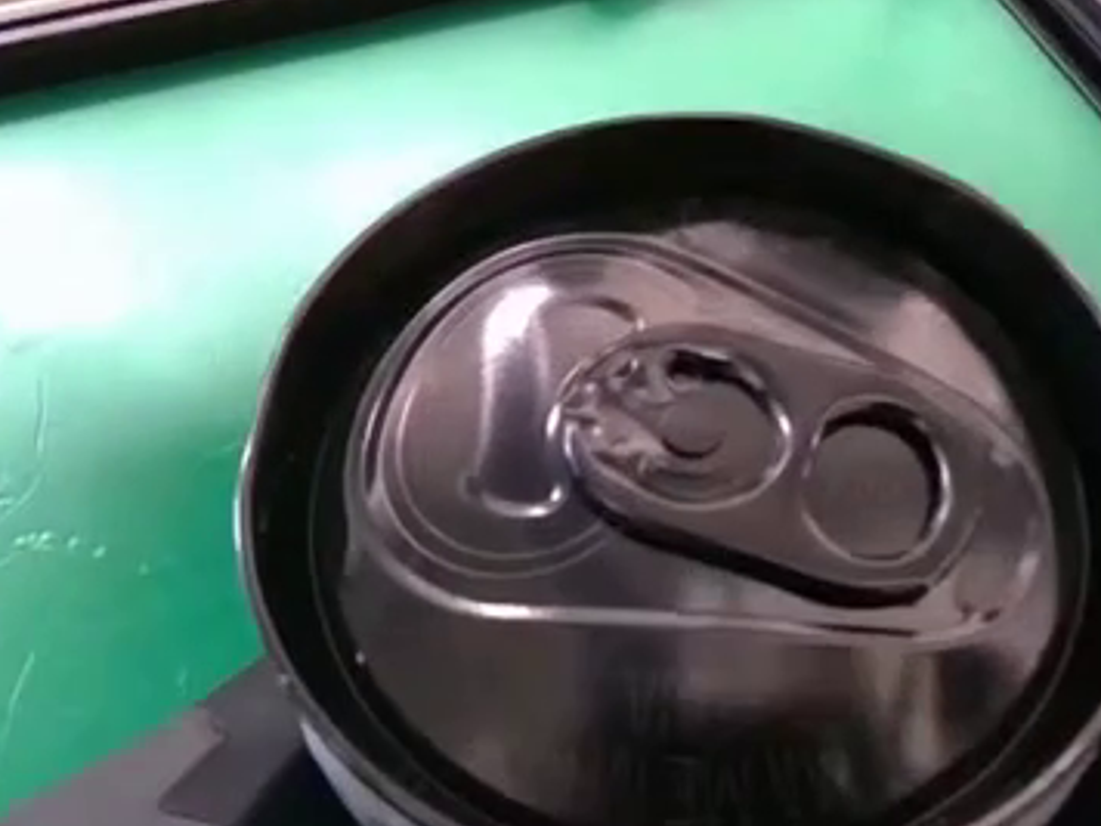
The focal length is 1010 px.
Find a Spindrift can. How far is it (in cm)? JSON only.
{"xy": [709, 493], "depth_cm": 6.6}
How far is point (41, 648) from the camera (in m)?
0.229
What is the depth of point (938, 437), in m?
0.070
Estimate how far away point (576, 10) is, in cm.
34.6
